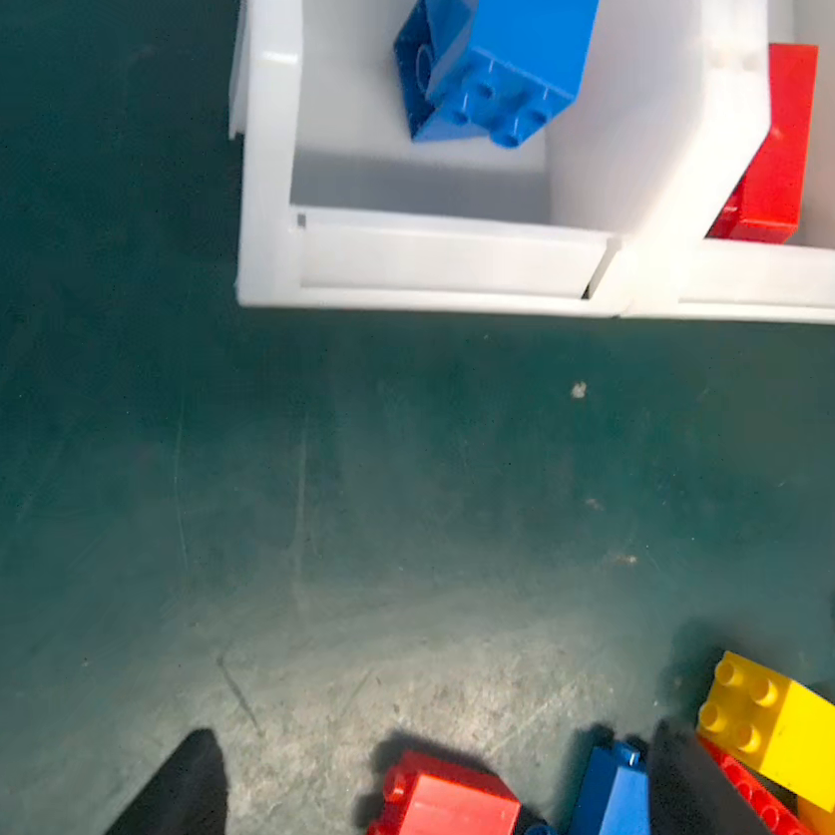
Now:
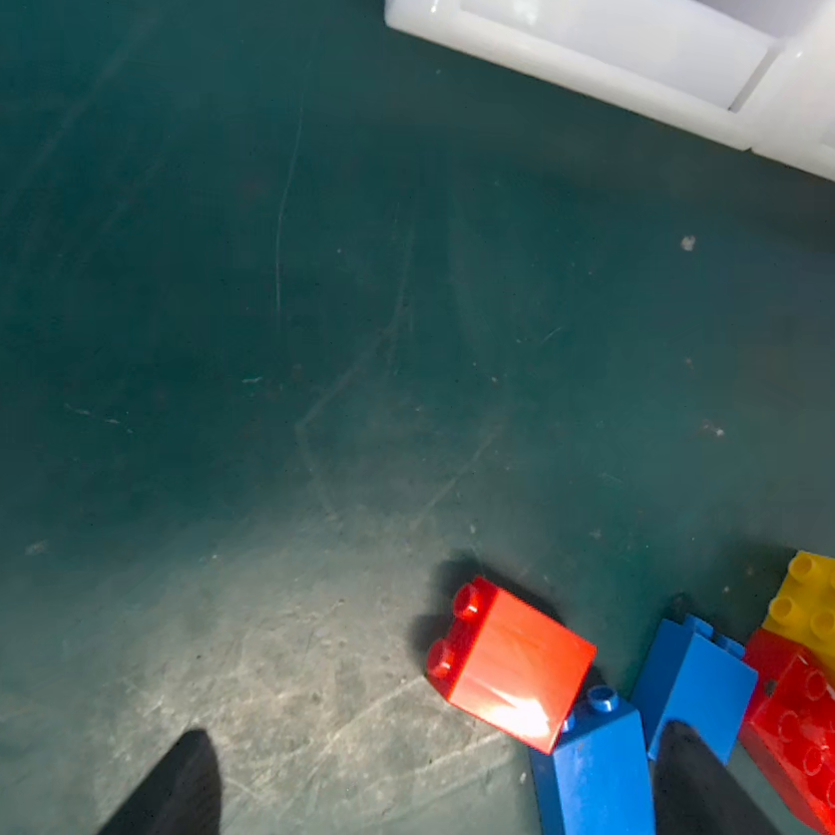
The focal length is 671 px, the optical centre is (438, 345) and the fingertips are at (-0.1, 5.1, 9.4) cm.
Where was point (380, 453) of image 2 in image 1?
[299, 656]
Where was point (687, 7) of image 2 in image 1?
[520, 232]
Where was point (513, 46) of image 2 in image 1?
[360, 298]
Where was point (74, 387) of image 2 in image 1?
[3, 671]
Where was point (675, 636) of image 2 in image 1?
[604, 765]
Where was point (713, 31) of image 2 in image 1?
[550, 244]
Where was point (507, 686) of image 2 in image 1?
out of view
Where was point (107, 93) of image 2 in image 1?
[0, 404]
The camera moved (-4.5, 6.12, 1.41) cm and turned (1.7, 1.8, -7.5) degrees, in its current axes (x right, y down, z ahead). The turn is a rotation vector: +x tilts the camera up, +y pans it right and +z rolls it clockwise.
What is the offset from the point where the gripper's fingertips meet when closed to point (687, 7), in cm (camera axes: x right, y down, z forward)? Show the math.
In image 1: (520, 232)
Lens distortion: small
Corrected for the turn = (520, 232) rotated by (-1.7, -1.8, 7.5) degrees = (511, 263)
Shift in y = 263 - 7 = 256 px
Pixels from centre = 263 - 345 = -82 px
Depth = (focal length * move down - pixels from centre * move ahead) / shift = (671 * 6.12 - (-82) * 1.41) / 256 = (4106.52 - (-115.62)) / 256 = 4222.14 / 256 = 16.5 cm
Right of the camera: about 6.2 cm
Down from the camera: about -7.8 cm
From the fingertips = (right, down, depth) - fingertips = (6.2, -7.8, 16.5) - (-0.1, 5.1, 9.4) = (6.3, -12.9, 7.1) cm
Between the fingers? no
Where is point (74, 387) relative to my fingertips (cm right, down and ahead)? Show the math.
In image 1: (3, 671)
Lens distortion: small, but non-square pixels can throw off triangulation
Depth: about 16.0 cm
Right of the camera = (x - centre x) * depth / focal length = (74 - 438) * 16.0 / 671 = -8.7 cm
Down from the camera = (y - centre y) * depth / focal length = (387 - 345) * 16.0 / 671 = 1.0 cm
From the fingertips = (right, down, depth) - fingertips = (-8.7, 1.0, 16.0) - (-0.1, 5.1, 9.4) = (-8.6, -4.1, 6.6) cm
Between the fingers? no
